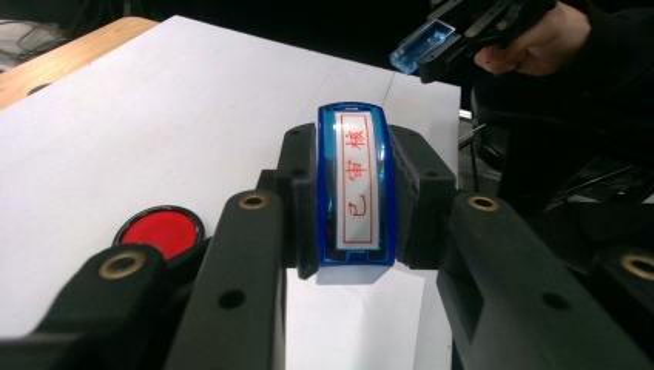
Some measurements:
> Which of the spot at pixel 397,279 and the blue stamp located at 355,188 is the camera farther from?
The spot at pixel 397,279 is more distant.
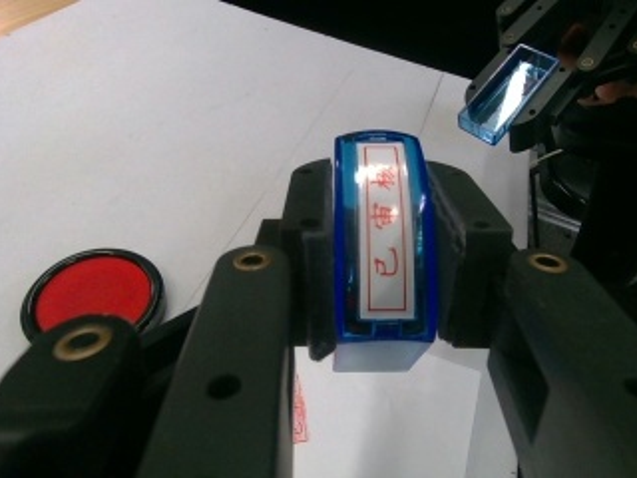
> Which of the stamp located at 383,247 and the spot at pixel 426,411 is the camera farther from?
The spot at pixel 426,411 is more distant.
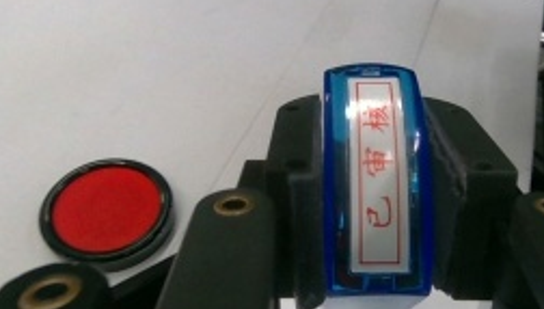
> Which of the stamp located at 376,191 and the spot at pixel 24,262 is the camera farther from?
The spot at pixel 24,262 is more distant.
